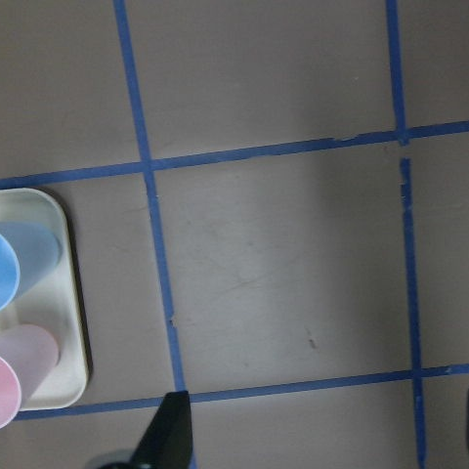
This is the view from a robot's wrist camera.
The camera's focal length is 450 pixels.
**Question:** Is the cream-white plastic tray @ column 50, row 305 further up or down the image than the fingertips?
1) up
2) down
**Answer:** 1)

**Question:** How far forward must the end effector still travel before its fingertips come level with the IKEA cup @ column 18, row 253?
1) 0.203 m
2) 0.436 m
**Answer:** 1)

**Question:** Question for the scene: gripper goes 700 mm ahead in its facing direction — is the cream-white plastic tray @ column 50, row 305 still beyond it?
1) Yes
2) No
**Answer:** 2)

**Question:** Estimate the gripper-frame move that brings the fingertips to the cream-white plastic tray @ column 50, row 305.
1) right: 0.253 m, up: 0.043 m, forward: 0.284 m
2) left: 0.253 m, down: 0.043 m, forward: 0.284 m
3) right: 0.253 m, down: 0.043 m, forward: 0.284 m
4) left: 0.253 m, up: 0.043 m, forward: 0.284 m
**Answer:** 2)

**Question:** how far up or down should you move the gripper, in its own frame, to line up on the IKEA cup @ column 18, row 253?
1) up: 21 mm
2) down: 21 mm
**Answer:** 1)

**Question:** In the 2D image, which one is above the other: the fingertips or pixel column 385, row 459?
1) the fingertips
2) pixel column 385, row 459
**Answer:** 1)

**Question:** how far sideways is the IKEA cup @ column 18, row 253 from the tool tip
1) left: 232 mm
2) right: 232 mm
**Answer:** 1)

